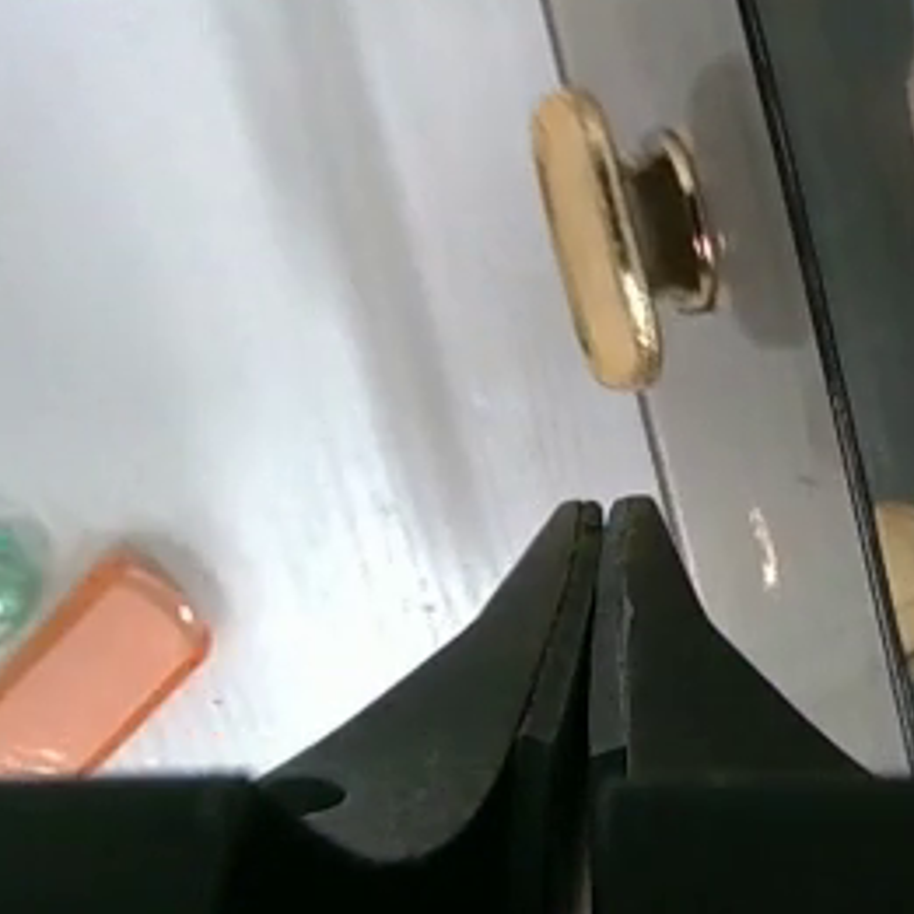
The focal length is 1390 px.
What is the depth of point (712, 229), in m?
0.171
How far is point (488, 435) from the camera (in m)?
0.292
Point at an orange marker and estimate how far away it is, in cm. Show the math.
Position in the image: (117, 646)
Endpoints: (17, 653), (117, 746)
Span in pixels = √((117 - 17)² + (746 - 653)²) = 137 px
Real span ≈ 2.5 cm
Distance = focal length × real span / span in pixels = 1390 × 2.5 / 137 = 25.4 cm
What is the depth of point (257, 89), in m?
0.277
